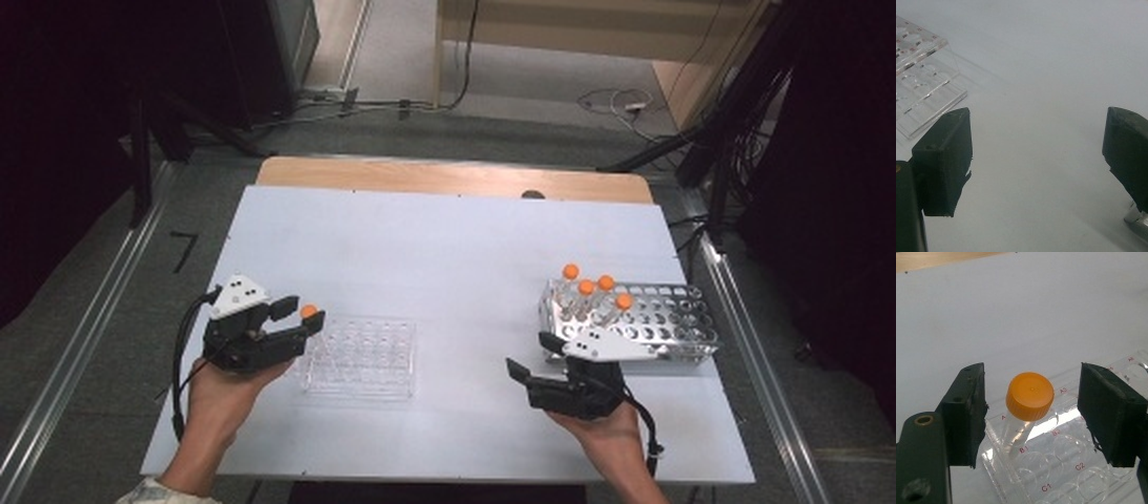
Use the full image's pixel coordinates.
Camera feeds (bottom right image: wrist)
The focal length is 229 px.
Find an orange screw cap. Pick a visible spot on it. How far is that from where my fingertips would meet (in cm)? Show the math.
Where the fingertips would meet: pixel (1029, 381), depth ≈ 11.2 cm
Orange screw cap: pixel (1029, 396), depth ≈ 10.1 cm
Ahead = object depth - fingertip depth = 10.1 - 11.2 = -1.1 cm
Right of the fingertips ≈ -0.1 cm
Down from the fingertips ≈ 0.6 cm
Straight-line distance = √(ahead² + right² + down²) = √((-1.1)² + (-0.1)² + 0.6²) = 1.3 cm
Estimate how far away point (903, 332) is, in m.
0.278
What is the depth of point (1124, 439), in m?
0.077
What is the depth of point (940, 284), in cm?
34.2
